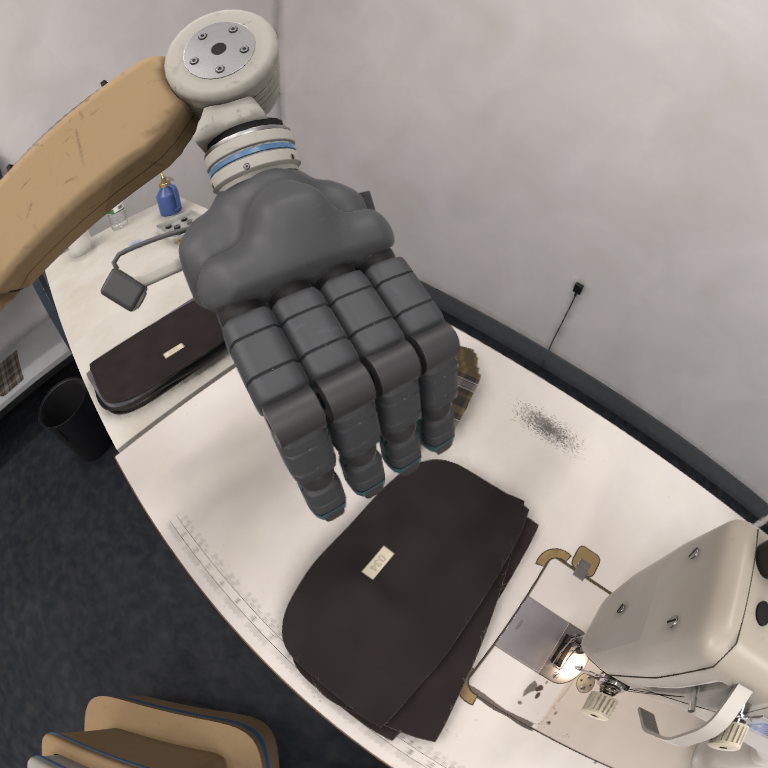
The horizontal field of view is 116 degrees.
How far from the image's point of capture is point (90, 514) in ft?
3.440

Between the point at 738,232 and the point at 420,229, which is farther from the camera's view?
the point at 420,229

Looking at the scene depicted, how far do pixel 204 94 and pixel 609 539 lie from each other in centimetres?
56.2

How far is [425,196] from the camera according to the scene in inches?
60.33

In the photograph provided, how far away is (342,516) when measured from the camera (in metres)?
0.396

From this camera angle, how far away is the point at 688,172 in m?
0.770

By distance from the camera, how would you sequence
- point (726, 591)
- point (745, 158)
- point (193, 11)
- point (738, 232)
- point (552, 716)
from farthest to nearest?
point (193, 11) > point (738, 232) > point (745, 158) > point (552, 716) > point (726, 591)

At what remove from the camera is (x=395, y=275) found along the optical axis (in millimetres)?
207

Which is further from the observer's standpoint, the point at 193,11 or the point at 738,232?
the point at 193,11

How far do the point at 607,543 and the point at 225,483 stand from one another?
0.465m

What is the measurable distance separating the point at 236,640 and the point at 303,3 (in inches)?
103.25

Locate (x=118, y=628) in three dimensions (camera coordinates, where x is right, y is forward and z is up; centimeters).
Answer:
(-84.0, 81.2, -77.4)

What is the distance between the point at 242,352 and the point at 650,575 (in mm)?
292

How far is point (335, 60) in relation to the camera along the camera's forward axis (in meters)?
1.313

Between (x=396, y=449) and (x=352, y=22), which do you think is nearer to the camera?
(x=396, y=449)

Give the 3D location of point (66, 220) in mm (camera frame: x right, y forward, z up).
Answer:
(-203, 166, 104)

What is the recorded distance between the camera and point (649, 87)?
0.687 meters

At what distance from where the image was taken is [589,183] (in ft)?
3.400

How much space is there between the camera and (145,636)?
2.681ft

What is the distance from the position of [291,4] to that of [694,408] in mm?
2660

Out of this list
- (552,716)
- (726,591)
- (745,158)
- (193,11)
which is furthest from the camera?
(193,11)

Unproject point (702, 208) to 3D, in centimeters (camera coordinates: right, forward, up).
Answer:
(100.2, 80.1, 55.2)

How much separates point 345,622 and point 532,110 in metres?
1.464
